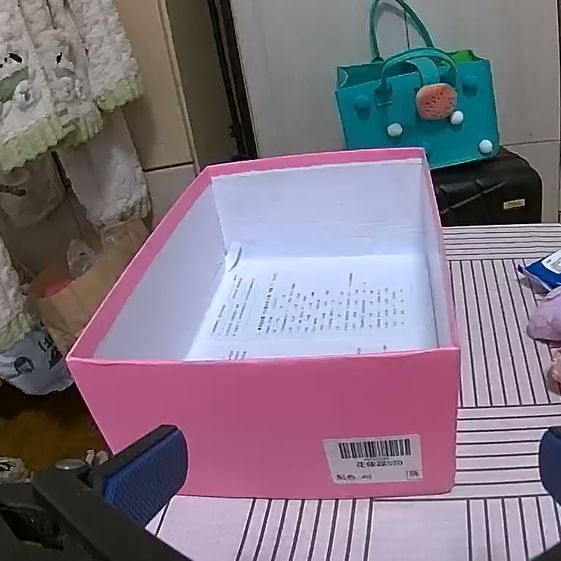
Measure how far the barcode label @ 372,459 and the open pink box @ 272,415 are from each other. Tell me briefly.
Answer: Best guess: 5.8 cm.
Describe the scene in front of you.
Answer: An open box with a white interior sits on a striped surface, with a sheet of printed paper lying inside it. Behind it, a handbag rests on a black case near a pale wall or cabinet. Fluffy white clothing hangs on the left, above some bags on the floor.
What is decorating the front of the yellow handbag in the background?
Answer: The handbag is teal rather than yellow, and it has a round pinkish-orange decoration and small pom-poms on its front.
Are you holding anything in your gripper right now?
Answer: No, my gripper is open and nothing is held between its fingers.
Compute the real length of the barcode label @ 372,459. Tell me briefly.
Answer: Around 4.9 cm long.
